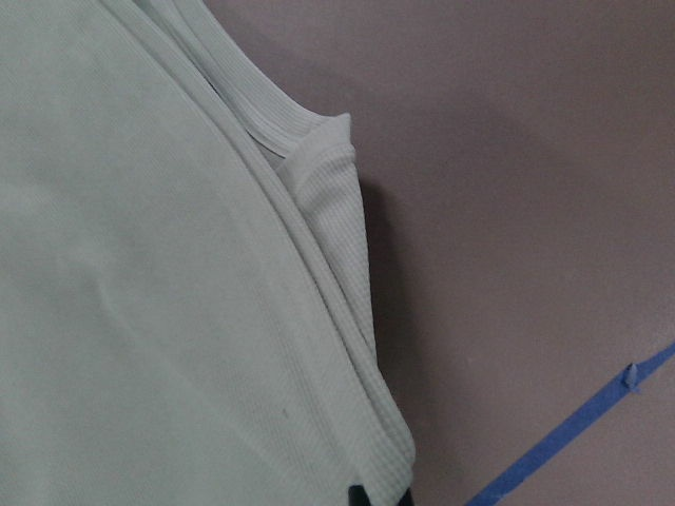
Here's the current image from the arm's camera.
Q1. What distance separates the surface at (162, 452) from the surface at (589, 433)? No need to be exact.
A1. The straight-line distance between the surface at (162, 452) and the surface at (589, 433) is 23cm.

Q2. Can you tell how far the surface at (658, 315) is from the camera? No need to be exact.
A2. The surface at (658, 315) lies at roughly 24cm from the camera.

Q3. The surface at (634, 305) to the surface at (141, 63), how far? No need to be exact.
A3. A string stretched from the surface at (634, 305) to the surface at (141, 63) would measure 29cm.

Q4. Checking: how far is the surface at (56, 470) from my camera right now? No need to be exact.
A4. Measured from the camera, the surface at (56, 470) is 28cm away.

